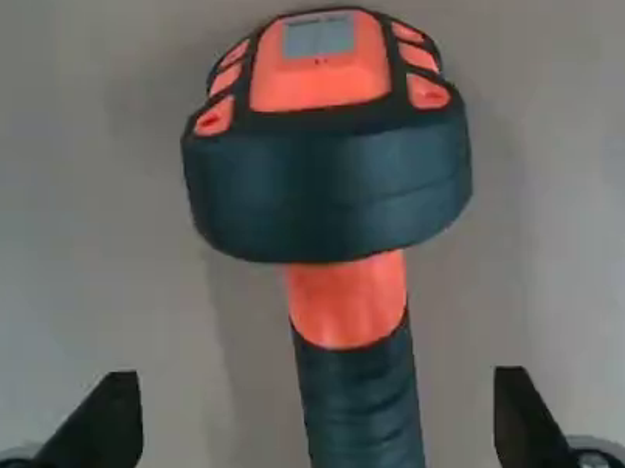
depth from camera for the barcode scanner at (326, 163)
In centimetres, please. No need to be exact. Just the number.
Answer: 13
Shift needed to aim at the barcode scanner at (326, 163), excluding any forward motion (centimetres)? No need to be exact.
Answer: right: 0; up: 6
